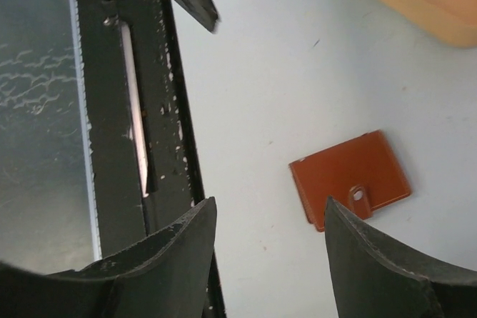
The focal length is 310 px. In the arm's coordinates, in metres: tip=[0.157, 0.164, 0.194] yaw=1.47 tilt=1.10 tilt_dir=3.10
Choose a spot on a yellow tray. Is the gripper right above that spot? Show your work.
Yellow tray: at (458, 26)
Going straight down, the gripper lands at: (293, 222)
Gap right in the picture: about 0.175 m
Gap up in the picture: about 0.195 m
Picture right, in the arm's axes = (cos(yaw), sin(yaw)) = (cos(1.47), sin(1.47)) = (0.101, 0.995)
Picture up, in the arm's axes = (-sin(yaw), cos(yaw)) = (-0.995, 0.101)
Move = gap right * picture right + gap up * picture up = 0.175 * (0.101, 0.995) + 0.195 * (-0.995, 0.101) = (-0.176, 0.194) m
New position = tip + move = (0.157, 0.164) + (-0.176, 0.194) = (-0.019, 0.358) m
Distance to move = sqrt((-0.176)^2 + 0.194^2) = 0.262 m
Lined up (within 0.02 m)? 0.262 >= 0.02, so no
